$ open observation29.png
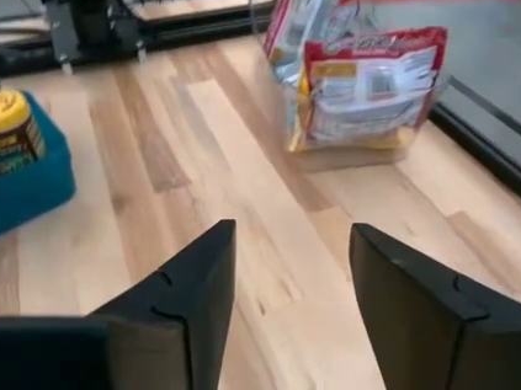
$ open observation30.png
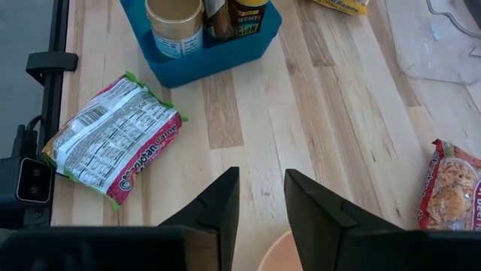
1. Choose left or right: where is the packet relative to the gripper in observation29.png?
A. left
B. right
B
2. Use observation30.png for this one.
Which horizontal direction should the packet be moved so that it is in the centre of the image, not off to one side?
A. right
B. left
A
